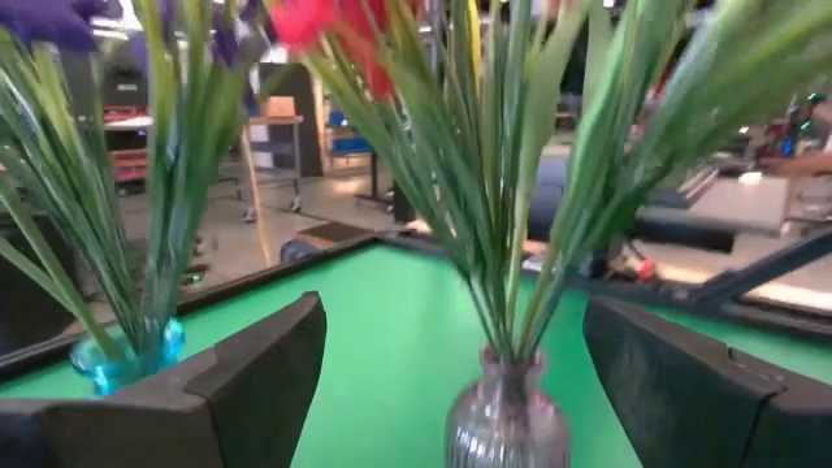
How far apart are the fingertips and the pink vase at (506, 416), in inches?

3.9 inches from the fingertips.

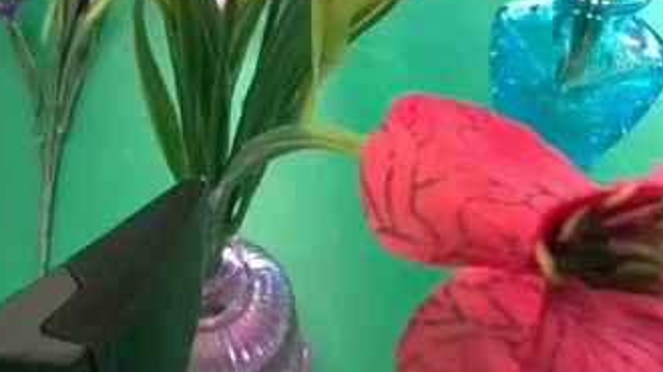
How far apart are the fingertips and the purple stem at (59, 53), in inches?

16.0 inches from the fingertips.

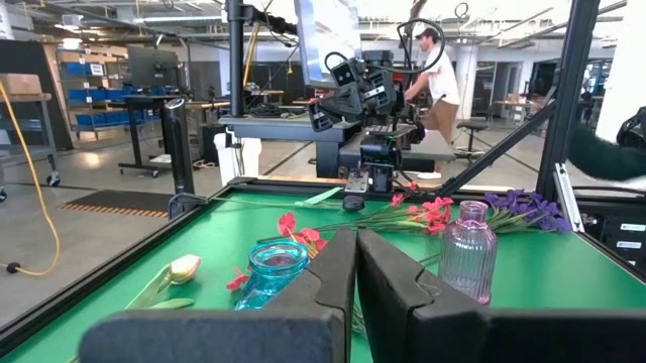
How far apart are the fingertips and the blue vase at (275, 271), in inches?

6.2 inches from the fingertips.

